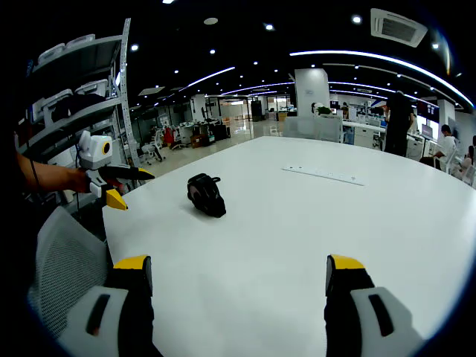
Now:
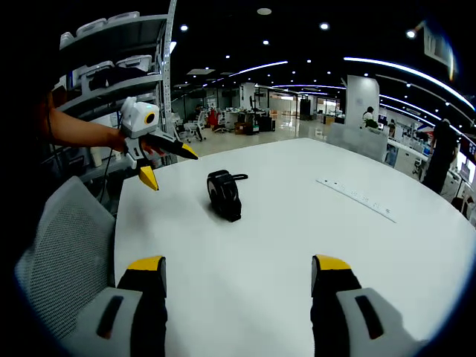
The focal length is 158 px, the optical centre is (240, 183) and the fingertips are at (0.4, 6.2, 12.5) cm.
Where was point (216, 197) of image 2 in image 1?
[200, 198]
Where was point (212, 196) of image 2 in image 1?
[195, 199]
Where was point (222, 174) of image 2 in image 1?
[202, 177]
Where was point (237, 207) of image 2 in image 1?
[221, 204]
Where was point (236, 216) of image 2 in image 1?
[222, 211]
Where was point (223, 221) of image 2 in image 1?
[209, 218]
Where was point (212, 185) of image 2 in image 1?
[194, 188]
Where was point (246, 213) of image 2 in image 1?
[229, 208]
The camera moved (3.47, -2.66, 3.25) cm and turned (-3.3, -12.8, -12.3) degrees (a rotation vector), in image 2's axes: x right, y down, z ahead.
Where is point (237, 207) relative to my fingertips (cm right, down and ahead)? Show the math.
Match in image 1: (221, 204)
Lens distortion: small
With the camera's turn undone = (221, 204) rotated by (3.3, 12.8, 12.3) degrees = (253, 194)
Shift in x = 253 − 237 = 16 px
Pixels from centre = 253 − 240 = 13 px
Depth = (focal length × move right − pixels from centre × move ahead) / shift = (158 × 3.47 − 13 × 3.25) / 16 = (548.26 − 42.25) / 16 = 506.01 / 16 = 31.6 cm
Right of the camera = (x − centre x) × depth / focal length = (237 − 240) × 31.6 / 158 = -0.6 cm
Down from the camera = (y − centre y) × depth / focal length = (207 − 183) × 31.6 / 158 = 4.8 cm
From the fingertips = (right, down, depth) − fingertips = (-0.6, 4.8, 31.6) − (0.4, 6.2, 12.5) = (-1.0, -1.4, 19.1) cm
Is that point where the fingertips would close? no
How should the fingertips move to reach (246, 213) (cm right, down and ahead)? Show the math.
Match in image 1: (229, 208)
Lens distortion: small
With the camera's turn undone = (229, 208) rotated by (3.3, 12.8, 12.3) degrees = (260, 200)
Shift in x = 260 − 246 = 14 px
Pixels from centre = 260 − 240 = 20 px
Depth = (focal length × move right − pixels from centre × move ahead) / shift = (158 × 3.47 − 20 × 3.25) / 14 = (548.26 − 65) / 14 = 483.26 / 14 = 34.5 cm
Right of the camera = (x − centre x) × depth / focal length = (246 − 240) × 34.5 / 158 = 1.3 cm
Down from the camera = (y − centre y) × depth / focal length = (213 − 183) × 34.5 / 158 = 6.6 cm
From the fingertips = (right, down, depth) − fingertips = (1.3, 6.6, 34.5) − (0.4, 6.2, 12.5) = (0.9, 0.4, 22.0) cm
Is that point where the fingertips would close? no
